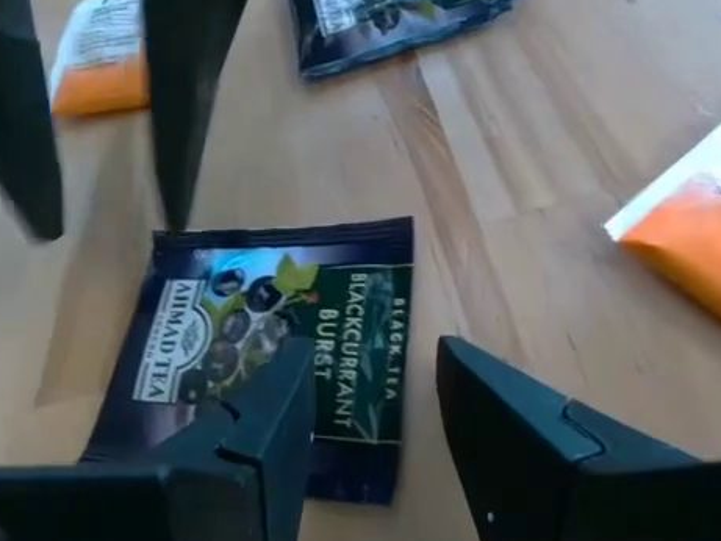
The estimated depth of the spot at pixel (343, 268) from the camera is 0.111m.
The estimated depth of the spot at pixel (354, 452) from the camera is 0.094m.
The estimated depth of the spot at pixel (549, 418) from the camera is 0.071m.
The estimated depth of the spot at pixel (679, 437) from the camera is 0.083m.
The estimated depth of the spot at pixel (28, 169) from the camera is 0.114m.
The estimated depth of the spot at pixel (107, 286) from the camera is 0.123m.
